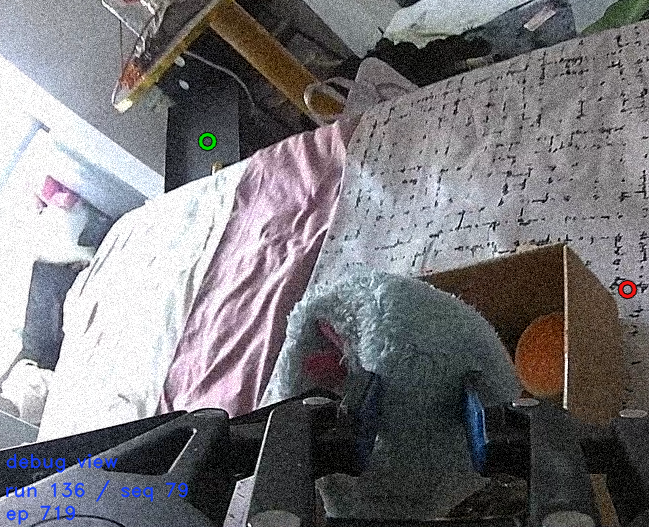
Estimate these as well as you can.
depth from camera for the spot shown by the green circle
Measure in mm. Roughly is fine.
1370 mm.
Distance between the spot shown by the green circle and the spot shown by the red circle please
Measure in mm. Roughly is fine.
1257 mm.
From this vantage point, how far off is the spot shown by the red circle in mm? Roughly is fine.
296 mm.
